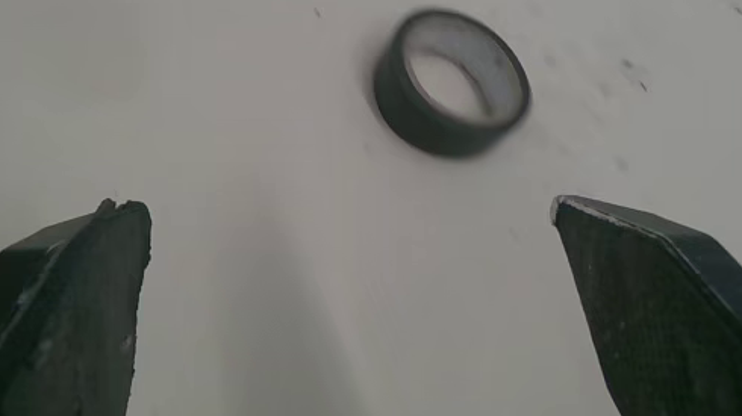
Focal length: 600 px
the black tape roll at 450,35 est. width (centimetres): 4.5
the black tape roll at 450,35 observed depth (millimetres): 198
